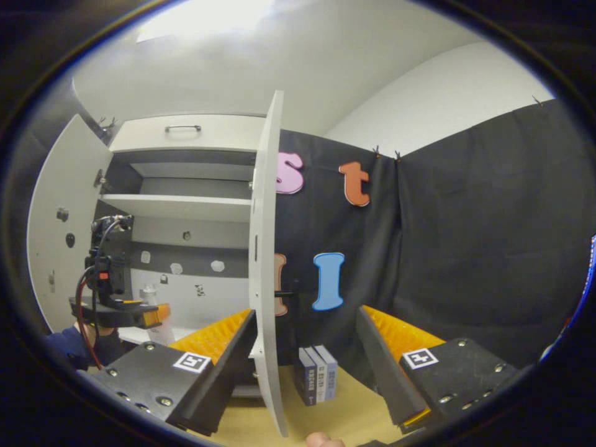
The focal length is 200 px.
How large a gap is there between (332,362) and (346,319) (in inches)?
14.71

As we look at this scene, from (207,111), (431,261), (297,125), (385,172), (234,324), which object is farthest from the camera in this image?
(297,125)

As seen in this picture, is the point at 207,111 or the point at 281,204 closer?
the point at 207,111

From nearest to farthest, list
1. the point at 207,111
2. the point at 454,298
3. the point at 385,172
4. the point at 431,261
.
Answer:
1. the point at 207,111
2. the point at 454,298
3. the point at 431,261
4. the point at 385,172

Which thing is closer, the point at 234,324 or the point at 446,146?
the point at 234,324

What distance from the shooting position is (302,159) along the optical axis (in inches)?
36.42

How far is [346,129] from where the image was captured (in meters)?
1.80

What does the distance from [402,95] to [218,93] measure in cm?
167.3

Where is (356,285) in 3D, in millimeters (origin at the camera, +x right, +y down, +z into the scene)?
(269, 326, 844)

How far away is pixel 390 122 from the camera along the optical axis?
1.24m

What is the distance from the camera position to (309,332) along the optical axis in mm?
769

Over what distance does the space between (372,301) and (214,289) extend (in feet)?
2.29

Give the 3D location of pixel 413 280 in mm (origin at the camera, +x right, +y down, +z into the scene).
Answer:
(538, 300, 782)

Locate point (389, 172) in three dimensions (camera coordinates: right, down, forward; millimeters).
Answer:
(532, -342, 1036)

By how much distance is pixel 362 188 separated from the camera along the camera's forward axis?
0.98 metres

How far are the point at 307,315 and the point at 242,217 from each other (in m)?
0.55

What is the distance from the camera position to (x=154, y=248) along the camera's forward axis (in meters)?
0.64

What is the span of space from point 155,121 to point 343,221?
0.89m

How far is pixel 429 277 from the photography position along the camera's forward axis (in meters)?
0.71

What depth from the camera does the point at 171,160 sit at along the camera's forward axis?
19.68 inches

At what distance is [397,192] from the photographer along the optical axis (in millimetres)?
993

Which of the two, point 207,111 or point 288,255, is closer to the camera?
point 207,111

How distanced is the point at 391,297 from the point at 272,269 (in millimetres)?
872
